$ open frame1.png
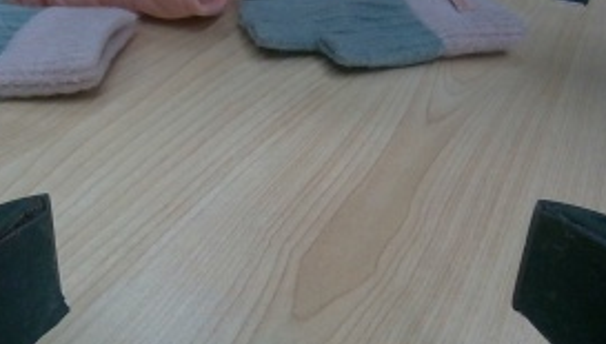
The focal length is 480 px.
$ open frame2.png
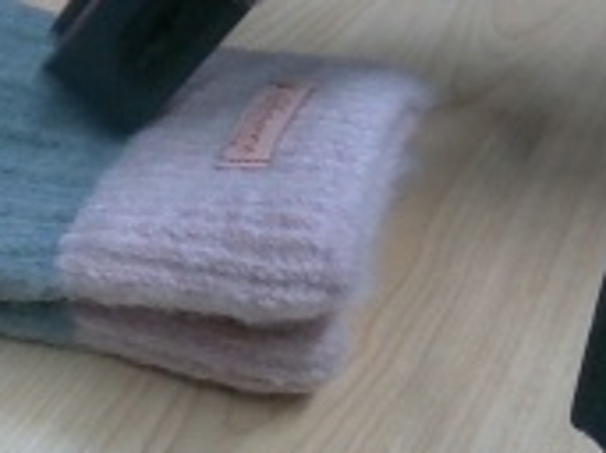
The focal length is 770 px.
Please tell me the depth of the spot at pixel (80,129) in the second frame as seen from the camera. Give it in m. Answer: 0.166 m from the camera.
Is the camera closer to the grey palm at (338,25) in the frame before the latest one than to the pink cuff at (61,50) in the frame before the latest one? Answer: no
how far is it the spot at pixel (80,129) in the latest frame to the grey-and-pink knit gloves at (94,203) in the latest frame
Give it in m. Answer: approx 0.028 m
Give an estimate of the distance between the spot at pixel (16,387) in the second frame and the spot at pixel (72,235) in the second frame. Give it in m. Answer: I get 0.033 m.
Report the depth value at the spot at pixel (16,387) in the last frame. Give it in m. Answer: 0.143 m.
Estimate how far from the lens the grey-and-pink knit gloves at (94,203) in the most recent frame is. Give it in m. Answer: That's 0.146 m.
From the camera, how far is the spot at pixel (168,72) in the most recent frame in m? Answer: Its depth is about 0.152 m.
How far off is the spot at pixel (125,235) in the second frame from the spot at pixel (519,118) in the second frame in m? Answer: Estimated: 0.133 m.
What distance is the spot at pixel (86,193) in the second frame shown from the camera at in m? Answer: Its depth is about 0.151 m.
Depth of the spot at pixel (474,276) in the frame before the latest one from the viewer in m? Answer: It's 0.165 m away.
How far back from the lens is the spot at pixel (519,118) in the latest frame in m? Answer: Approximately 0.230 m.
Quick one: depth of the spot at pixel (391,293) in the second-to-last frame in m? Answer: Estimated at 0.155 m.
